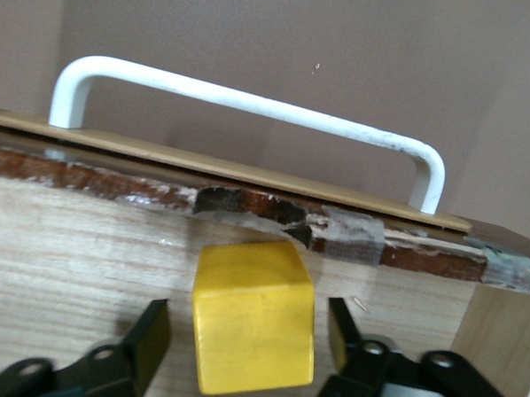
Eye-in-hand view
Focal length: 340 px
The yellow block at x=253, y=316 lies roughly 30 millimetres from the fingertips.
